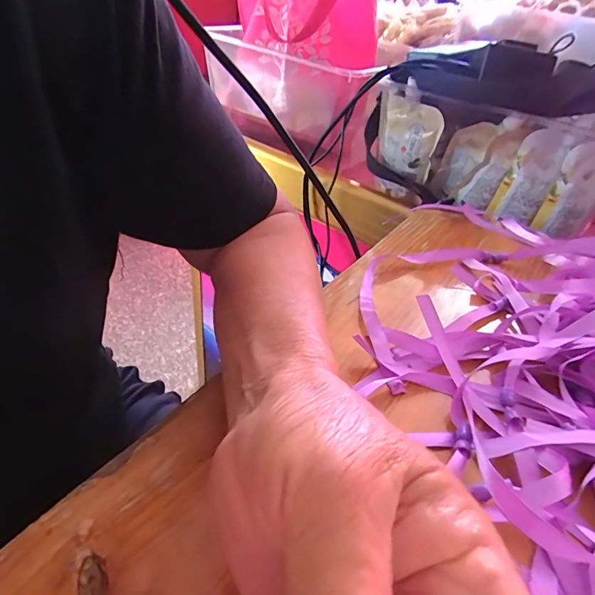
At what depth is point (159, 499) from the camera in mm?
191

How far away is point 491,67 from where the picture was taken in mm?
454

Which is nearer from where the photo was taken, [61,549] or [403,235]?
[61,549]

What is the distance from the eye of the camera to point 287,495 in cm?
10.1

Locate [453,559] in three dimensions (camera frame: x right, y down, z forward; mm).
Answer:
(37, 61, 98)

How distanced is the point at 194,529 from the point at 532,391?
19.7 cm

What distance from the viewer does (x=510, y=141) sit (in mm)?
464

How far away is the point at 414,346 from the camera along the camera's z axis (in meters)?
0.271

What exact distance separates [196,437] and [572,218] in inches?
18.11

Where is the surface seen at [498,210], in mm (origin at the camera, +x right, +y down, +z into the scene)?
(243, -105, 507)

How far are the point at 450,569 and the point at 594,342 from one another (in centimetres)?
22.6

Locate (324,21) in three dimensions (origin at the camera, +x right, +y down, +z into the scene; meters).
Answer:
(0.036, -0.368, 0.560)

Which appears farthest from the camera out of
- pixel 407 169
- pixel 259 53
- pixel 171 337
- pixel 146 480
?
pixel 171 337

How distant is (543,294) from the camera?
12.90 inches

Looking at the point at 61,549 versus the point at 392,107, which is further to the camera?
the point at 392,107

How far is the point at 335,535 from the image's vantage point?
0.300 ft

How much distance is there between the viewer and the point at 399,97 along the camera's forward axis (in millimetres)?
515

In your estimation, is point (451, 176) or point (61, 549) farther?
point (451, 176)

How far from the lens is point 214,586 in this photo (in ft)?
0.534

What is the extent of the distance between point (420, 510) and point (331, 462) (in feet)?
0.088

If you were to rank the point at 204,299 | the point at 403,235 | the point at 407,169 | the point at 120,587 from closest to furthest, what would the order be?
the point at 120,587 < the point at 403,235 < the point at 407,169 < the point at 204,299

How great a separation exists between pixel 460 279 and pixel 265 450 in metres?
0.280

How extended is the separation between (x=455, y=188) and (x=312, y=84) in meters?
0.253
